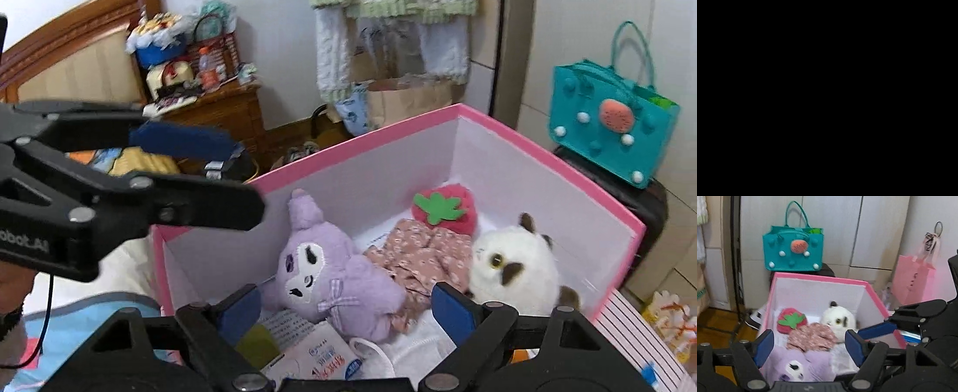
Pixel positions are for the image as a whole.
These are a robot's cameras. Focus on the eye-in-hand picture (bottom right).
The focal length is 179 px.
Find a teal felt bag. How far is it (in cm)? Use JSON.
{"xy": [793, 250], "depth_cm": 83.7}
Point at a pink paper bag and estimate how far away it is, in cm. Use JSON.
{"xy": [913, 283], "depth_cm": 85.0}
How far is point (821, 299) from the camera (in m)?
0.40
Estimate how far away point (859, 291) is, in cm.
39.2
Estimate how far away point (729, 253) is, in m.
1.19
